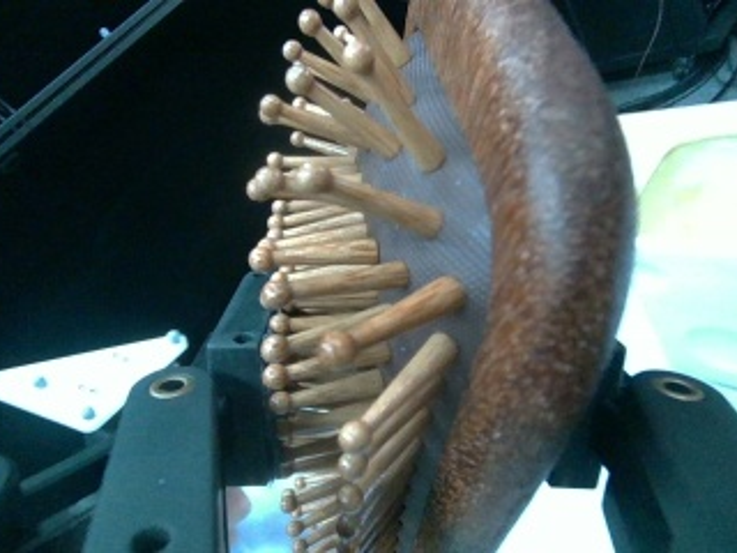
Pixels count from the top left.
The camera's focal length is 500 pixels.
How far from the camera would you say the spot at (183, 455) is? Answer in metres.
0.063 metres
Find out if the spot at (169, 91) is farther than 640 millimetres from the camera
yep
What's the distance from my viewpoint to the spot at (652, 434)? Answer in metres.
0.069 metres
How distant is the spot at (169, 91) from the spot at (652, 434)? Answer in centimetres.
114.8 centimetres
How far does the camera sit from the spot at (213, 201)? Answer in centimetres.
113.8 centimetres
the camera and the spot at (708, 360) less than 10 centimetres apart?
nope
